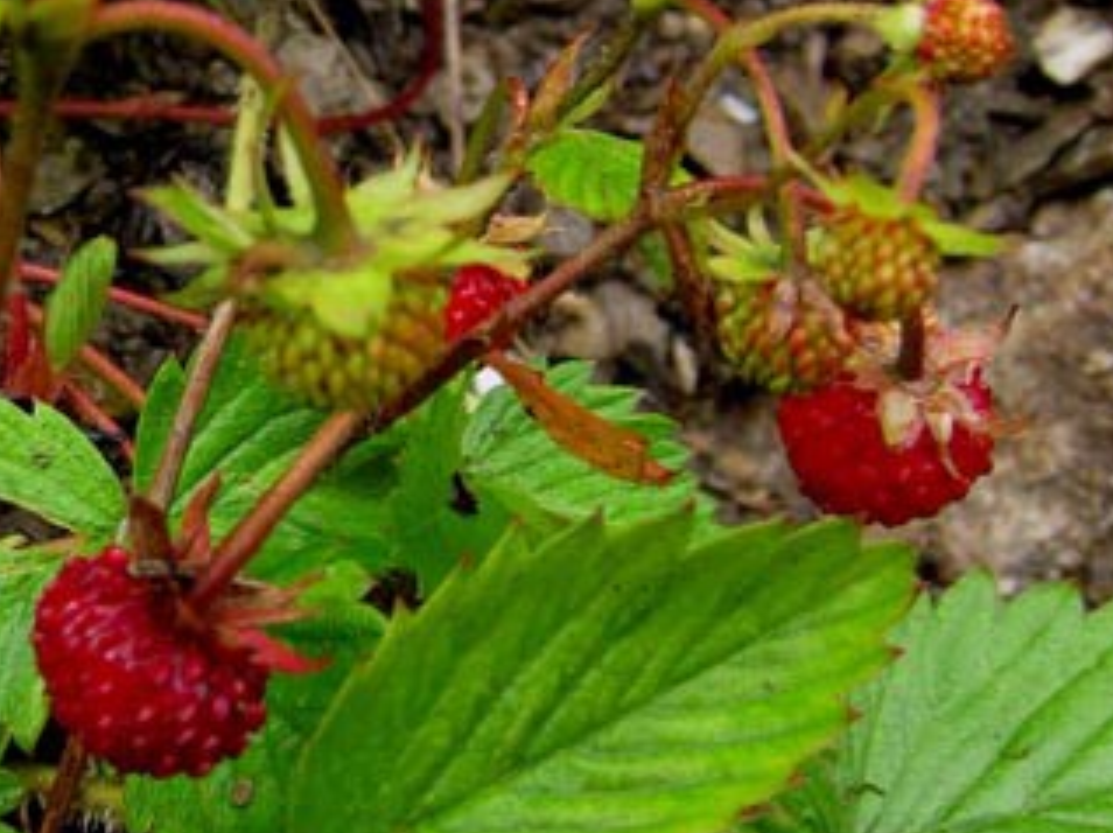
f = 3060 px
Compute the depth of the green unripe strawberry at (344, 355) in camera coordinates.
approx. 0.134 m
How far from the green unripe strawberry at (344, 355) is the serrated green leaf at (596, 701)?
approx. 0.023 m
